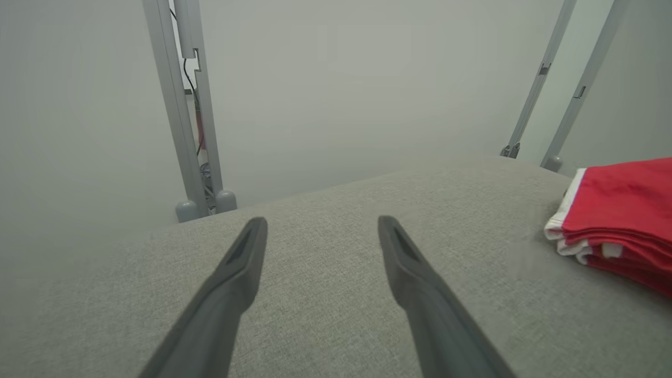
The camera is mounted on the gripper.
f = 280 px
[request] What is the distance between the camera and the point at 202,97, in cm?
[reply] Approximately 46.1cm.
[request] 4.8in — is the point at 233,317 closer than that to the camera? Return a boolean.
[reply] True
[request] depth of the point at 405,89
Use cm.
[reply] 66.8cm from the camera.
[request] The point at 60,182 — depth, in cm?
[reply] Estimated at 39.8cm.
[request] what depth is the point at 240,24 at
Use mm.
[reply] It's roughly 436mm from the lens.
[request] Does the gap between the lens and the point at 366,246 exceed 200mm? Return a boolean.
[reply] True
